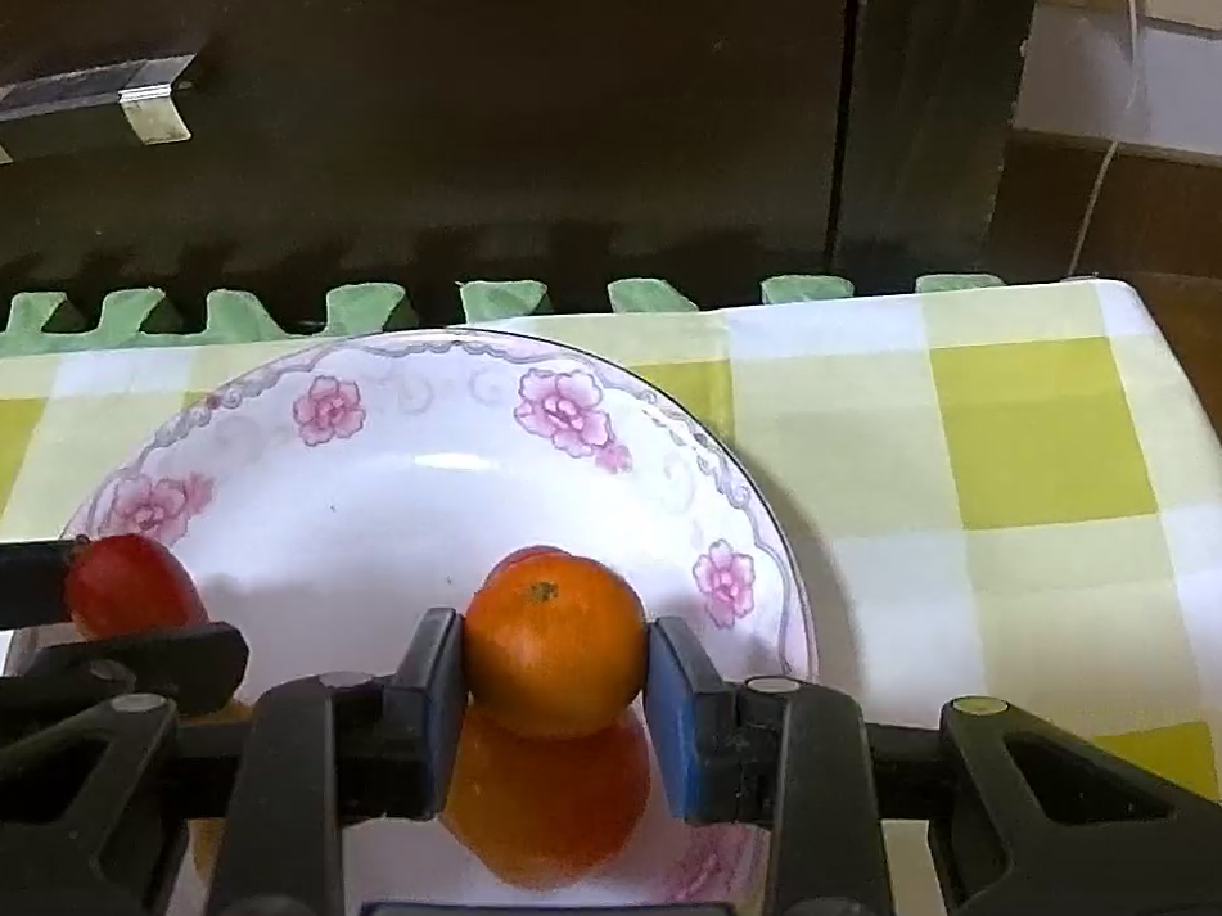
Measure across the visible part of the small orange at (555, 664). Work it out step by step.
True span ≈ 2.9 cm
Endpoints: (555, 550), (555, 739)
Span in pixels = 739 − 550 = 189 px
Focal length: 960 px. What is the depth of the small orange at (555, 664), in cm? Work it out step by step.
Distance = focal length × true span / span in pixels = 960 × 2.9 / 189 = 14.7 cm
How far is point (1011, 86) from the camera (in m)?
0.224
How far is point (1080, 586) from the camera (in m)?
0.209
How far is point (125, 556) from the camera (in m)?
0.186
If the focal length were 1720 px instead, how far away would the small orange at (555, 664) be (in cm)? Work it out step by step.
Distance = focal length × true span / span in pixels = 1720 × 2.9 / 189 = 26.4 cm
